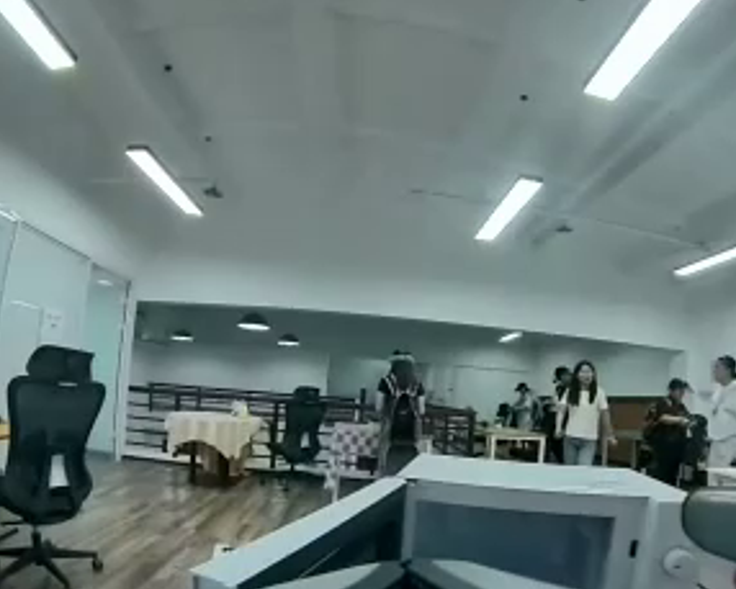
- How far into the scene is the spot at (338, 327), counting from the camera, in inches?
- Roughly 230.8 in.
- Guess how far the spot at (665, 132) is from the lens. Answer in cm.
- Around 282.5 cm.
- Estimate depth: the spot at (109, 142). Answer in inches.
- Approximately 148.5 in.
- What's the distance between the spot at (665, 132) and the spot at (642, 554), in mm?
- Roughly 3730 mm.
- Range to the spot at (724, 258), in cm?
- It's 335.4 cm away.
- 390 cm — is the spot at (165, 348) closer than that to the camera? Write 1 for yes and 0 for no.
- 0
